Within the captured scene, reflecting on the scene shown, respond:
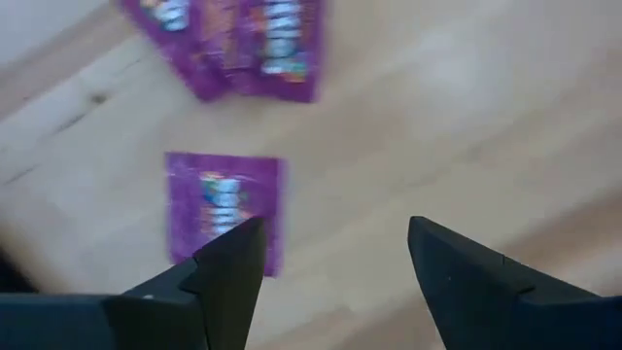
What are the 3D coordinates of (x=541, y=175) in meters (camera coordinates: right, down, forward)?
(0.146, -0.001, 0.199)

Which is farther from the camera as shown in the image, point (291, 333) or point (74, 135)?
point (291, 333)

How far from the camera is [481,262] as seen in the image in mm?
71

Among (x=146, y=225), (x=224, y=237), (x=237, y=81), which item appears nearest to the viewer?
(x=224, y=237)

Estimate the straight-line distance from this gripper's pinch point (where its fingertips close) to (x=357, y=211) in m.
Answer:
0.094

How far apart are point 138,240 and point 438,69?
21.3 centimetres

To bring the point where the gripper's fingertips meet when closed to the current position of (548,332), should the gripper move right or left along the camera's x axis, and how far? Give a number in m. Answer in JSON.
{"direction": "right", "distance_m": 0.029}

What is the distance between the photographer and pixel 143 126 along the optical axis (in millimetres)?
183

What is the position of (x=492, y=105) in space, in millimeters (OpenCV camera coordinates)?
(106, -43, 185)

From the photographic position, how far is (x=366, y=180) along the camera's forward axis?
19.6 cm

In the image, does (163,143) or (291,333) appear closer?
(163,143)

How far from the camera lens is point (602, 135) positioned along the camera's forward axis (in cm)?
19.3

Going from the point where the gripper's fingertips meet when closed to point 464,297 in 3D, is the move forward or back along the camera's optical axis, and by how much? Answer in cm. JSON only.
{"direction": "back", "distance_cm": 3.5}

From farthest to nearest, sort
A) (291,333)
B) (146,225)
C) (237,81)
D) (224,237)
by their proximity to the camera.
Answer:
(291,333) → (146,225) → (237,81) → (224,237)

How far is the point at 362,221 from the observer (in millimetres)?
204

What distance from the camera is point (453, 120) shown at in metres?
0.187

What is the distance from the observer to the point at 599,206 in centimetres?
20.6

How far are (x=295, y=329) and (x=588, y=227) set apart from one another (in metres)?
0.212

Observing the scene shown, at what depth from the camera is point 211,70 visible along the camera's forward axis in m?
0.164

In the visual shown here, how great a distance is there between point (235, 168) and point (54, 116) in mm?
107

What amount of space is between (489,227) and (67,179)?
0.884ft

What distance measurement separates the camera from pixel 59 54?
0.560 feet

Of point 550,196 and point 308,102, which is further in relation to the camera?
point 550,196

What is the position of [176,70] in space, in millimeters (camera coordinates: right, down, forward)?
(-71, -56, 164)

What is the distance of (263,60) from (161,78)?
59mm

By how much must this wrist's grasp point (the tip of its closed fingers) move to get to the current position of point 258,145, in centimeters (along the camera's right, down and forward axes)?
(-4.3, -3.8, 7.8)

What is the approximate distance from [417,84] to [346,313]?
0.526 feet
